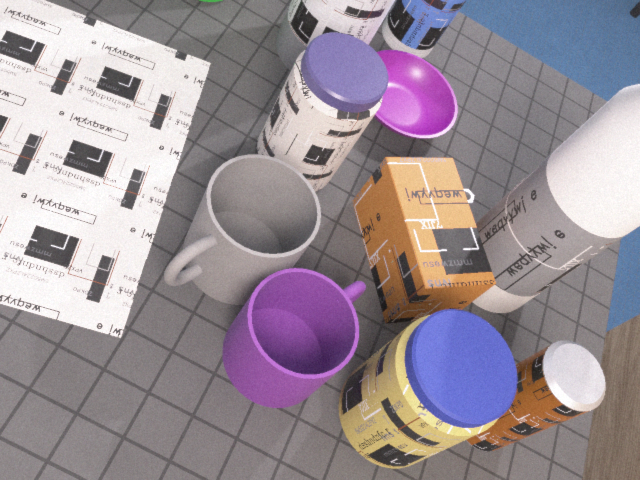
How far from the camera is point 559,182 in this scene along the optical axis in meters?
0.566

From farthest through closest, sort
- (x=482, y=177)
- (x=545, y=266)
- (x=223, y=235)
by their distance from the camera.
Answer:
(x=482, y=177)
(x=545, y=266)
(x=223, y=235)

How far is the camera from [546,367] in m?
0.523

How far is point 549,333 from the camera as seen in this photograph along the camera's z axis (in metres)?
0.710

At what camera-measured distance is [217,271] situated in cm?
56.7

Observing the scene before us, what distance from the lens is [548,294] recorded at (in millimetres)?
733

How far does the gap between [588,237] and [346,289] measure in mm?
193

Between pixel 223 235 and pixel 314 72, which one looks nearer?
pixel 223 235

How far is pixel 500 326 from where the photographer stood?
693mm

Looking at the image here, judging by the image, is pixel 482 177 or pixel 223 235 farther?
pixel 482 177

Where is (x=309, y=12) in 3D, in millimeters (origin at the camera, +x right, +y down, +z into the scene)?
(-10, -214, 691)

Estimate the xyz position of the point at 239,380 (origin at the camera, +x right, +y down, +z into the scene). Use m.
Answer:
(-0.061, 0.107, 0.561)

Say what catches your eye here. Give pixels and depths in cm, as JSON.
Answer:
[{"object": "can", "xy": [547, 394], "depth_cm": 52.1}, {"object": "box", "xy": [421, 238], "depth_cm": 60.8}]

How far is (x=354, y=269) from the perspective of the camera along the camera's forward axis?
0.665m

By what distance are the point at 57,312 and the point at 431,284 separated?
28.9 centimetres

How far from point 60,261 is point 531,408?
0.374 meters

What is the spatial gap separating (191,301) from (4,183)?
175mm

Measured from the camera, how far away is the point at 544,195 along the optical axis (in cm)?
58.2
